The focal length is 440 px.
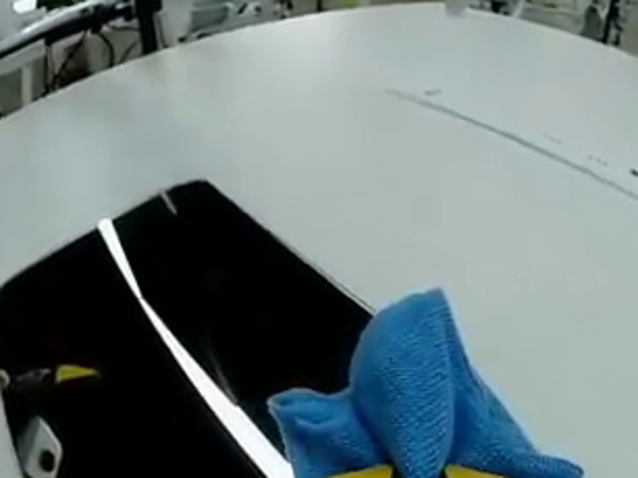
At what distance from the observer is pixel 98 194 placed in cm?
28.9

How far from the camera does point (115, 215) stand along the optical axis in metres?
0.263

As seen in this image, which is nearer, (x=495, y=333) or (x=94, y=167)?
(x=495, y=333)

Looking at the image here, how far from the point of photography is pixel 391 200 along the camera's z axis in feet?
0.816

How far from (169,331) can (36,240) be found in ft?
0.511

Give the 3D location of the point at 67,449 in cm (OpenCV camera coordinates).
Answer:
(-10.0, 7.5, 13.3)

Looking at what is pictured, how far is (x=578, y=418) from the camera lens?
13.1cm

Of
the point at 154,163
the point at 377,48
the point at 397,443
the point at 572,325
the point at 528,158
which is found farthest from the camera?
the point at 377,48

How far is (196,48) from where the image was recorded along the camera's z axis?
63.5 cm

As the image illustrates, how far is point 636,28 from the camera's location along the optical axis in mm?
1647

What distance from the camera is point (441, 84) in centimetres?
41.6

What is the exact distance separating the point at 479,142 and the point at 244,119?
0.193m

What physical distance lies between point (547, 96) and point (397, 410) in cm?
40.6

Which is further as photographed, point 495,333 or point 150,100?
point 150,100

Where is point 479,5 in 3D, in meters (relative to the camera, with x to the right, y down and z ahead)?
(1.625, -2.614, 4.098)

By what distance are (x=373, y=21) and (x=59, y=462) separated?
78.0 centimetres

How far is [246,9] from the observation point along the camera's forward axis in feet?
10.711

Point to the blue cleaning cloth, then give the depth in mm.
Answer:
(422, 400), 110 mm
